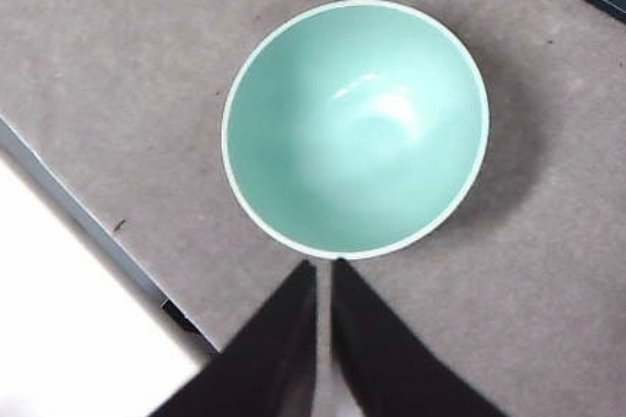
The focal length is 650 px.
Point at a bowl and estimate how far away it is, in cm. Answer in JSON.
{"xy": [355, 128], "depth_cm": 34.4}
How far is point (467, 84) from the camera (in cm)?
30.2
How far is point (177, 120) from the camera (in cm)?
37.4
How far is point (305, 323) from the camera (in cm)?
9.6
